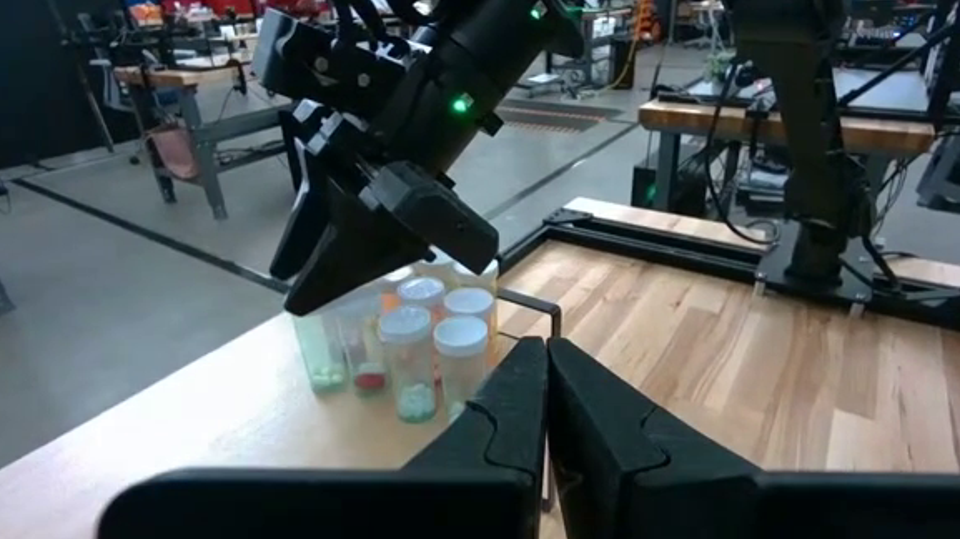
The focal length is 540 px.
Q: Range to the white cap seen at x=461, y=338?
Options: 26 centimeters | 13 centimeters | 51 centimeters | 103 centimeters
A: 26 centimeters
Q: Can you tell whether the small bottle seen at x=406, y=323 is broader than 1 centimeter?
Options: No | Yes
A: Yes
Q: How far does the small bottle seen at x=406, y=323 sit from the white cap seen at x=461, y=338?
Options: 11 centimeters | 5 centimeters | 7 centimeters | 3 centimeters
A: 3 centimeters
